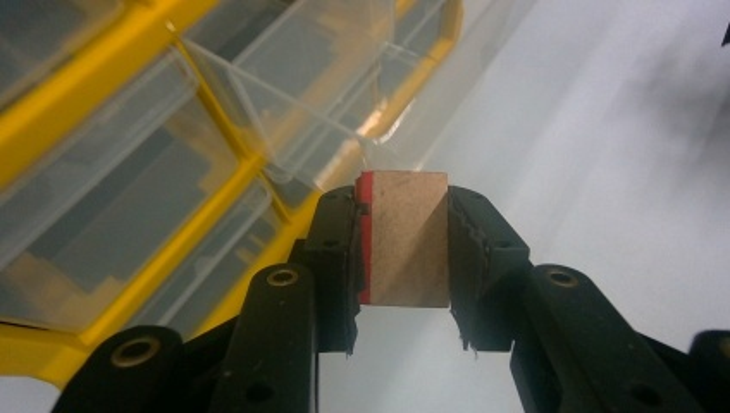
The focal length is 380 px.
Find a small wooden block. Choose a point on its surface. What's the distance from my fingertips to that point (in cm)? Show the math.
Where the fingertips would meet: pixel (396, 231), depth: about 11.4 cm
Small wooden block: pixel (408, 202), depth: about 9.1 cm
Ahead = object depth - fingertip depth = 9.1 - 11.4 = -2.3 cm
Right of the fingertips: about 0.1 cm
Down from the fingertips: about -0.9 cm
Total distance = sqrt(ahead^2 + right^2 + down^2) = sqrt((-2.3)^2 + 0.1^2 + (-0.9)^2) = 2.5 cm
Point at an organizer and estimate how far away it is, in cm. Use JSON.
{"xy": [112, 191], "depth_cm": 15.2}
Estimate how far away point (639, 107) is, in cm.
35.2
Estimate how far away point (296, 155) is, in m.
0.171
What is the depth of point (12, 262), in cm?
13.3
